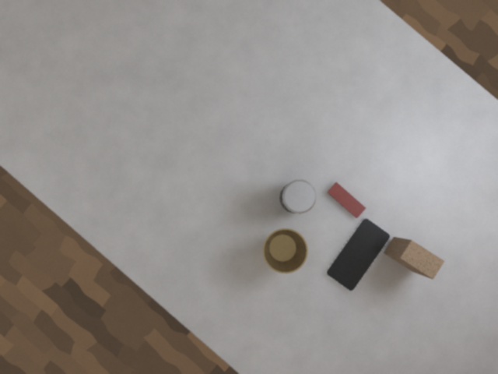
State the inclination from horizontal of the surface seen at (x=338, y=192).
Roughly 0°
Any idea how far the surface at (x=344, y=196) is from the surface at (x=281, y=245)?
Roughly 167 mm
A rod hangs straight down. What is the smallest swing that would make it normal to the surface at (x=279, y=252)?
Roughly 0°
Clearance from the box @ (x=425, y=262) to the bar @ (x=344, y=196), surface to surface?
Roughly 85 mm
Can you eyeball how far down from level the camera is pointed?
Roughly 88°
